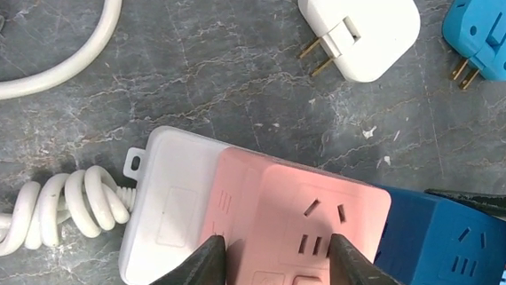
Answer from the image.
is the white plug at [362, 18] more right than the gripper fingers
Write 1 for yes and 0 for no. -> 1
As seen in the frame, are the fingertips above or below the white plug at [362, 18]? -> below
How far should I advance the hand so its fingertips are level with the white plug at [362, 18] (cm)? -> 13
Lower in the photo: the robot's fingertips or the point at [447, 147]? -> the robot's fingertips
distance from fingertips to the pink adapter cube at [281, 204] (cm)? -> 2
